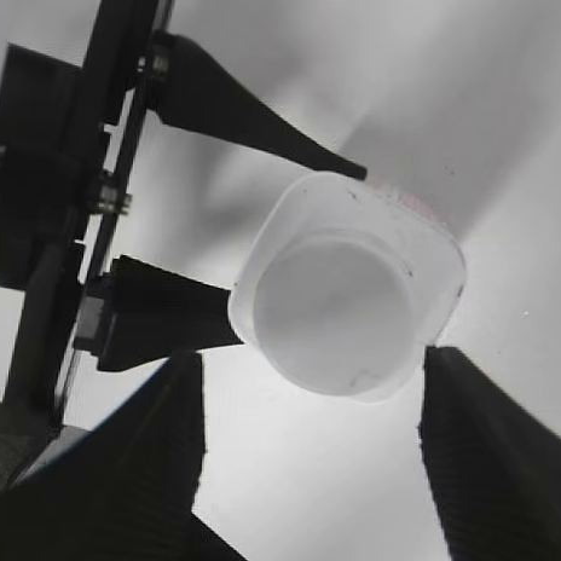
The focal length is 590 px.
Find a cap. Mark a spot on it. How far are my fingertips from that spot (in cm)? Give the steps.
Where the fingertips would meet: pixel (313, 393), depth ≈ 12.1 cm
Cap: pixel (335, 308), depth ≈ 13.7 cm
Forward = object depth − fingertip depth = 13.7 − 12.1 = 1.6 cm
Right of the fingertips ≈ 0.5 cm
Down from the fingertips ≈ -1.6 cm
Straight-line distance = √(forward² + right² + down²) = √(1.6² + 0.5² + (-1.6)²) = 2.3 cm
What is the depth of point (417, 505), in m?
0.28
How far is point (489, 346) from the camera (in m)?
0.26
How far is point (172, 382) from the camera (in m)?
0.10
